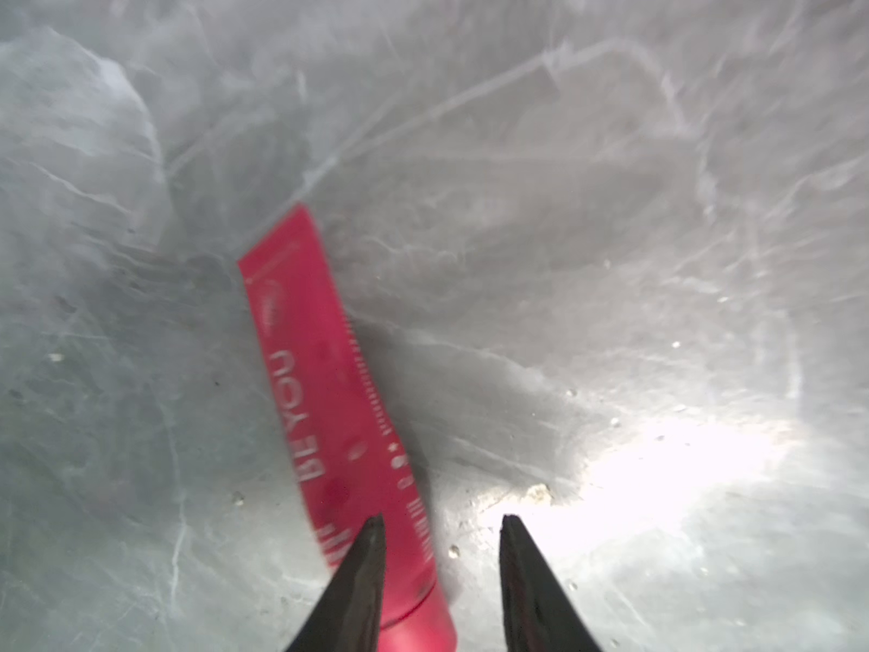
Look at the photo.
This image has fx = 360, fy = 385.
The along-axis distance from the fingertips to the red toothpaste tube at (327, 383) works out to 3.8 cm.
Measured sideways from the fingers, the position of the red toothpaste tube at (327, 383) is 4.1 cm to the left.
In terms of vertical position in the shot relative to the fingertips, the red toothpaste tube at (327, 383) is further up.
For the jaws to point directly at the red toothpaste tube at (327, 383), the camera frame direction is up.
